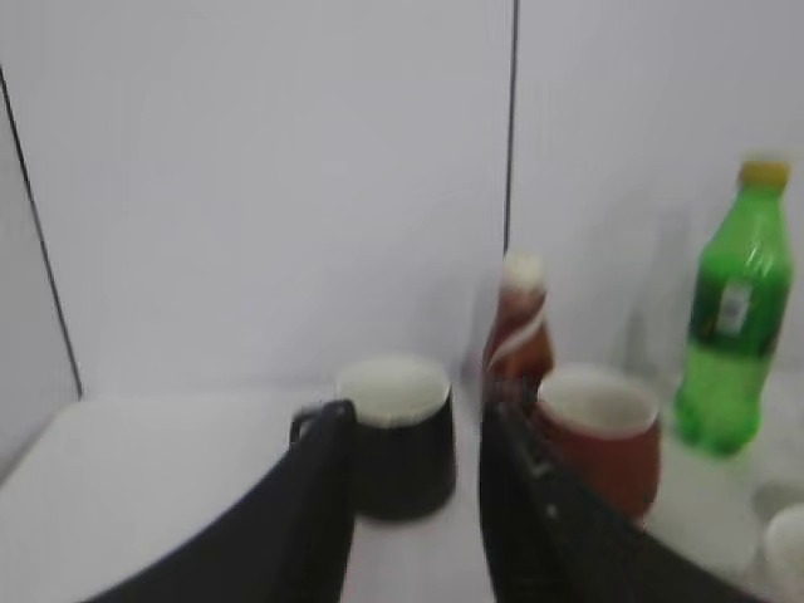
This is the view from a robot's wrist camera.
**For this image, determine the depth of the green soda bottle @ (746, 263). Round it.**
44 cm.

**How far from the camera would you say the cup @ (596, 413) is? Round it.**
45 cm.

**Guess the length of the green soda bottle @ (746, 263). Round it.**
23 cm.

